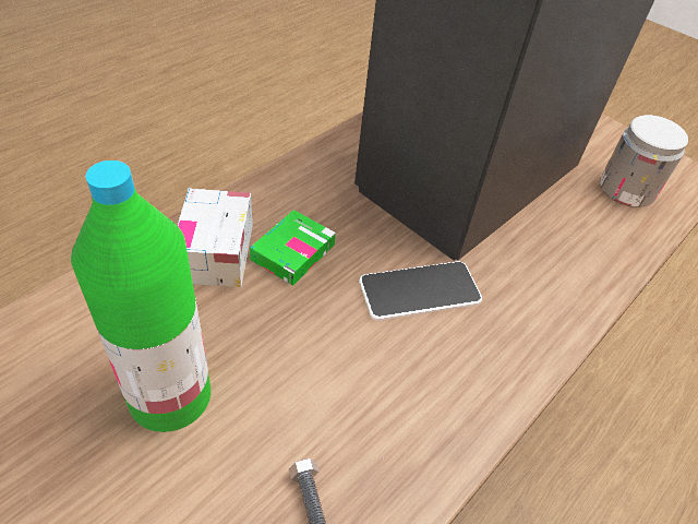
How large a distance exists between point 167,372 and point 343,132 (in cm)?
57.0

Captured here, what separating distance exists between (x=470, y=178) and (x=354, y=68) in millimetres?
1709

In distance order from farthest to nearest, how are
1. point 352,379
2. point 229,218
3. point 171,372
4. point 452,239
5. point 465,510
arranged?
point 465,510
point 452,239
point 229,218
point 352,379
point 171,372

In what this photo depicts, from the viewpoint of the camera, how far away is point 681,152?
0.86 metres

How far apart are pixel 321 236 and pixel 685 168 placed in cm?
64.9

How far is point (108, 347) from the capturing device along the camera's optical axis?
52.3 cm

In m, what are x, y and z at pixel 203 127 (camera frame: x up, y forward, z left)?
(0.445, 1.980, 0.481)

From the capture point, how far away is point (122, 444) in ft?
2.01

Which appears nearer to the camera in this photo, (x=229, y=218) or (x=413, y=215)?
(x=229, y=218)

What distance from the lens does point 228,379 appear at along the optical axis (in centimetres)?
67.2

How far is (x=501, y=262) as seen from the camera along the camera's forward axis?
827mm

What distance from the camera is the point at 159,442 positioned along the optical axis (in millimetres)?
617

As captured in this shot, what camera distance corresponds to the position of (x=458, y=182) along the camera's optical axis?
742mm

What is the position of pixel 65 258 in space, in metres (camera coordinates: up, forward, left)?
(0.010, 1.563, 0.738)

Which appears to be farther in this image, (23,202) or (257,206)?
(23,202)

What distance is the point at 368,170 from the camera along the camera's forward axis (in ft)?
2.82

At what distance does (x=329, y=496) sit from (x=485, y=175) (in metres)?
0.40
